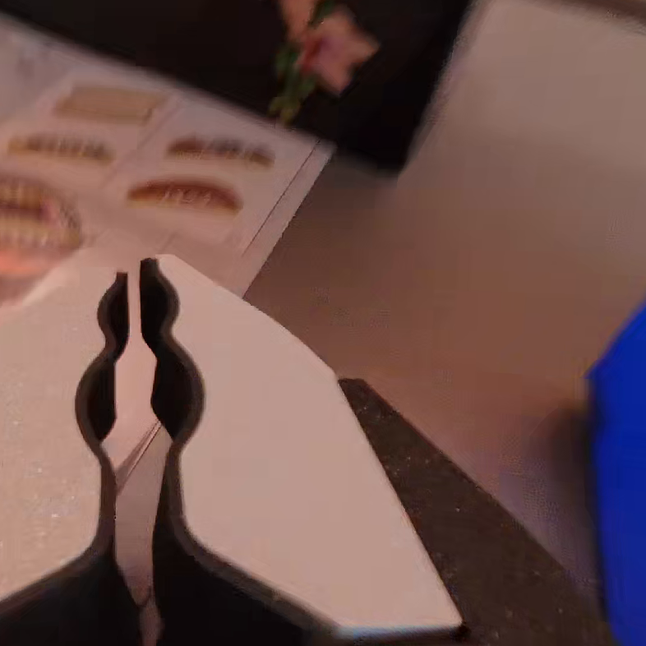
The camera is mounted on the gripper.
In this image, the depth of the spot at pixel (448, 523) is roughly 80 mm.
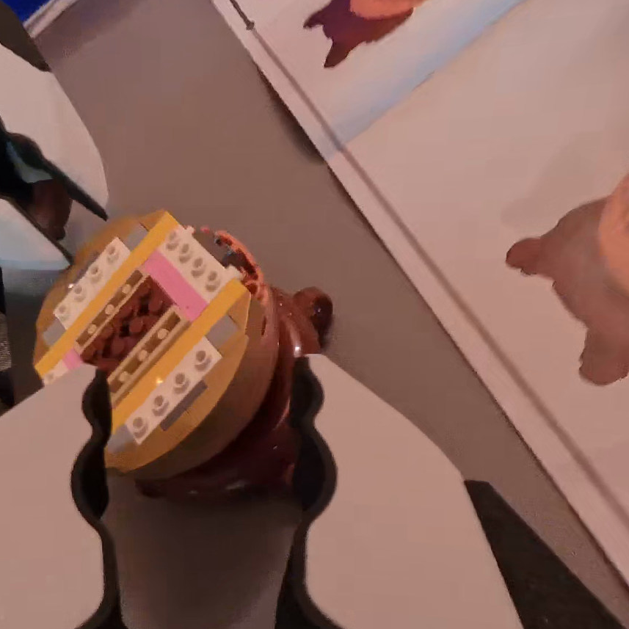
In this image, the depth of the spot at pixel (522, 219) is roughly 202 mm.
